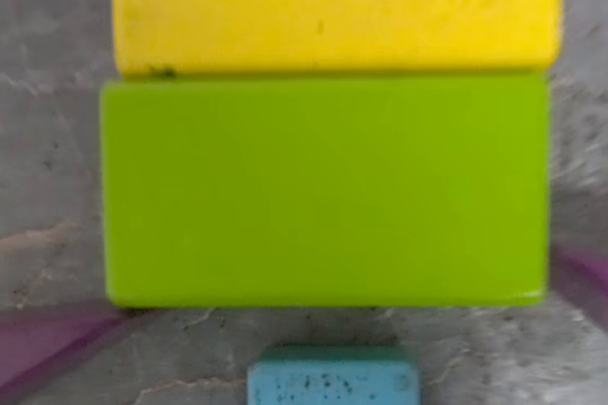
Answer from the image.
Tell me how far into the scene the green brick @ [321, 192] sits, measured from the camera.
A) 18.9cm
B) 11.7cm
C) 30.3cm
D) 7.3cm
D
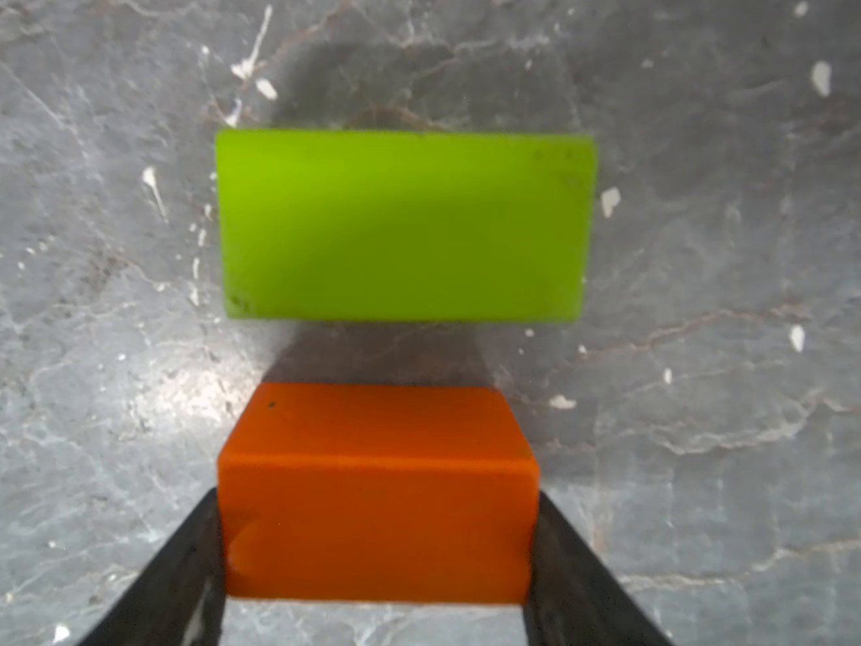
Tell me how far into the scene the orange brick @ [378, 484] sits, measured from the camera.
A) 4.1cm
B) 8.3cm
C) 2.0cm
B
